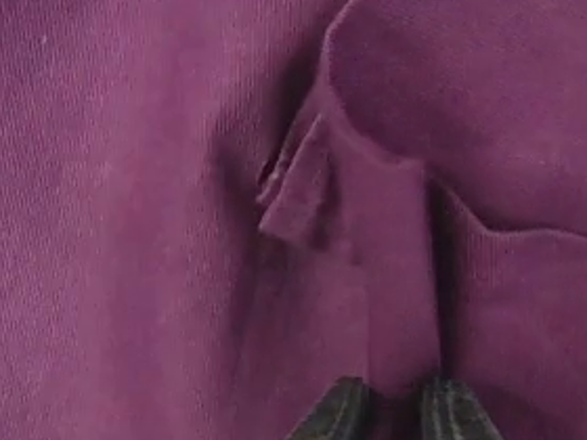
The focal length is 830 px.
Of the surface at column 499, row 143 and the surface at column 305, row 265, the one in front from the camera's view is the surface at column 499, row 143.
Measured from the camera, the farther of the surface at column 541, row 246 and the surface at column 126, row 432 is the surface at column 126, row 432.
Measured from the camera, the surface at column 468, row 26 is 138 millimetres away.
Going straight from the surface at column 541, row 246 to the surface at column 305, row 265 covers 48 millimetres.
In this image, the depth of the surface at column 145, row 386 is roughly 172 millimetres.
